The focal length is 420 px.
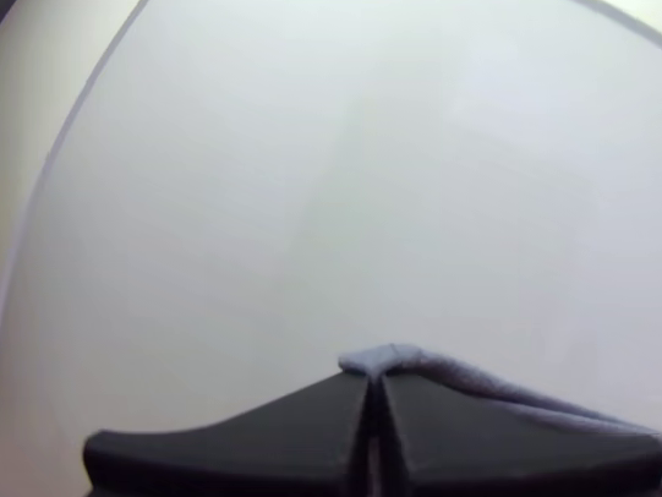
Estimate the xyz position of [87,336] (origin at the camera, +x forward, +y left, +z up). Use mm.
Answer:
(580, 390, -133)

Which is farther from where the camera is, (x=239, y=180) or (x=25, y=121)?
(x=25, y=121)

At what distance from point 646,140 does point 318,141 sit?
20.98 inches

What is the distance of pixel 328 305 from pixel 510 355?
0.818 ft

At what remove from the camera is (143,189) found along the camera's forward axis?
619mm

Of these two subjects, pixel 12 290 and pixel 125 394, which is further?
pixel 12 290

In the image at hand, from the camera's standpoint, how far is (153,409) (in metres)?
0.544

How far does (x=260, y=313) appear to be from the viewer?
55.6 centimetres

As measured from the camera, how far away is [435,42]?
61.0 cm

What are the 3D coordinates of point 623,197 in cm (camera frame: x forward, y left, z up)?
(52.1, -43.6, 8.1)

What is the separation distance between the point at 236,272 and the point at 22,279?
0.442 meters

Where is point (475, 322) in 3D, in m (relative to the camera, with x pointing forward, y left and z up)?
(0.518, -0.186, -0.096)

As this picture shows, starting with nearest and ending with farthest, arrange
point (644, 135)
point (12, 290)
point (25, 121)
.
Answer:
point (644, 135), point (12, 290), point (25, 121)

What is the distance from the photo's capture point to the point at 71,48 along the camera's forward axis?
72.3cm

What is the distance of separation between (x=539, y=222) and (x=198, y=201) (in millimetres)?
488

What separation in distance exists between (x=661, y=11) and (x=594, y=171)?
0.473 meters

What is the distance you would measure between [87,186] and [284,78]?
14.97 inches

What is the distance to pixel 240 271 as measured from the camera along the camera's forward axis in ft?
1.874

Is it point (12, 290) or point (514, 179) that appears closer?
point (514, 179)

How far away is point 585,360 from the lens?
0.485m

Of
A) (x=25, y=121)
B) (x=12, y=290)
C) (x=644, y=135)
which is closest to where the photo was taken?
(x=644, y=135)

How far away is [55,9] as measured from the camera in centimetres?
77.4

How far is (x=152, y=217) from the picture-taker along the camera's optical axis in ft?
1.990
